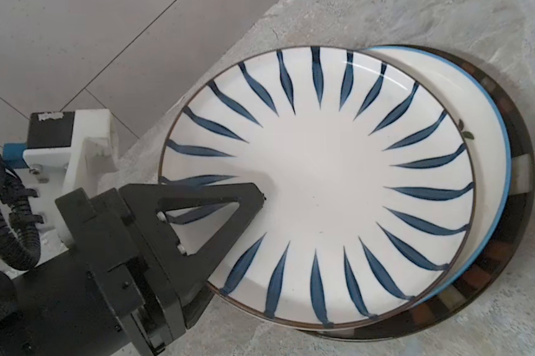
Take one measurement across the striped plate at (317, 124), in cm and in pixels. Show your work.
Actual span ~ 19.5 cm
Opposite edges: (260, 55), (387, 313)
Span in the image = sqrt((387 - 260)**2 + (313 - 55)**2) = 288 px
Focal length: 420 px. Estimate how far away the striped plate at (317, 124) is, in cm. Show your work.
Distance = focal length * actual span / span in the image = 420 * 19.5 / 288 = 28.4 cm
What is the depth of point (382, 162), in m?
0.281
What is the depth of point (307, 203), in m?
0.279
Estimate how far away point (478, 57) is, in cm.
34.0
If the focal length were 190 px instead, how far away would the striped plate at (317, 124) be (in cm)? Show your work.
Distance = focal length * actual span / span in the image = 190 * 19.5 / 288 = 12.9 cm
